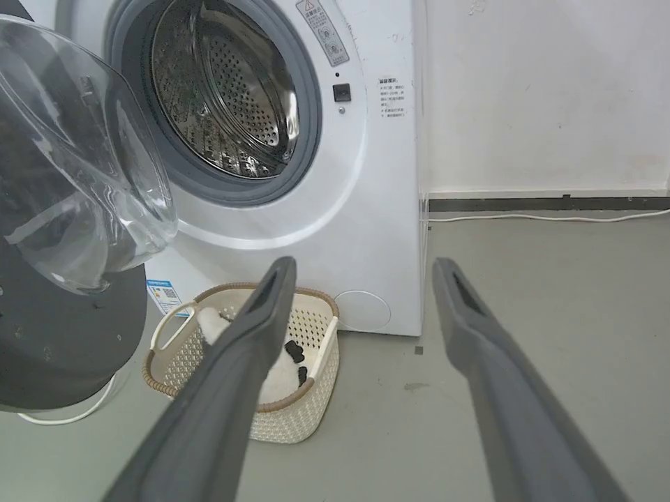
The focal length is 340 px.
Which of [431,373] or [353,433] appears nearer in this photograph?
[353,433]

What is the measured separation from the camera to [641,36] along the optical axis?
2.315 ft

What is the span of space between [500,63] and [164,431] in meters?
1.01

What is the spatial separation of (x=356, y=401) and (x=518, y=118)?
81.5 centimetres

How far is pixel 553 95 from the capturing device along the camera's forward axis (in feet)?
2.71

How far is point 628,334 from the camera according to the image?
62.3 cm

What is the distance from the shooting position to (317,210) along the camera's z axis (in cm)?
57.0

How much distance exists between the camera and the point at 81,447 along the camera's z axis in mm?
633

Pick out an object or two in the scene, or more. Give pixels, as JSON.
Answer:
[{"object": "door", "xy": [15, 279]}]

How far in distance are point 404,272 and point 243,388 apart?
523 millimetres

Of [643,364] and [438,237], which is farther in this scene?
[438,237]

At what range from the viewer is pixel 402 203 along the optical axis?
502mm

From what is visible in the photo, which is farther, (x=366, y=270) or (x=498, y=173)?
(x=498, y=173)

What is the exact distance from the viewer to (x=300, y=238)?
1.955 feet

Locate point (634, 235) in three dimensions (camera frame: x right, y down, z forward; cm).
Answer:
(79.0, -4.1, 84.8)

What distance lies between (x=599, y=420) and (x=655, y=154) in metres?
0.75

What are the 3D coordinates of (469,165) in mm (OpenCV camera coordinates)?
(395, -253, 988)

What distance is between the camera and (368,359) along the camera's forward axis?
688 mm
